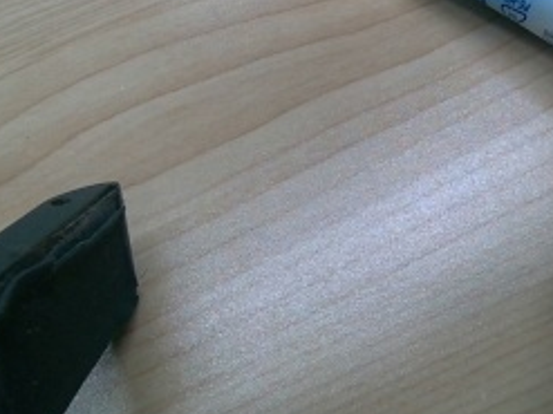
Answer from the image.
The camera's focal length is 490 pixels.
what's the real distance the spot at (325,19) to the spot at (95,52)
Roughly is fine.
around 59 mm
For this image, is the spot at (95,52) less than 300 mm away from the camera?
yep
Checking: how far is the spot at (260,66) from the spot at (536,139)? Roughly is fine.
around 69 mm
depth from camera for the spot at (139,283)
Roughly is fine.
around 103 mm
